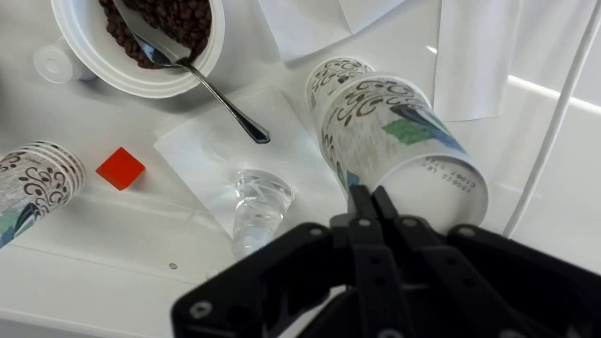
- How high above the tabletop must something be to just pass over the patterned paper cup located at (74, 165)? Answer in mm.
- 19 mm.
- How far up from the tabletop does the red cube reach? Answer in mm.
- 35 mm.
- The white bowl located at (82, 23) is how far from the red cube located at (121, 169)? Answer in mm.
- 176 mm.
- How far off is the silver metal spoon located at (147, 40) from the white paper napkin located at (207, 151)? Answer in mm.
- 142 mm.
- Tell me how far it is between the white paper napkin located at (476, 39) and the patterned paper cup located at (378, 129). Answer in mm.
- 263 mm.
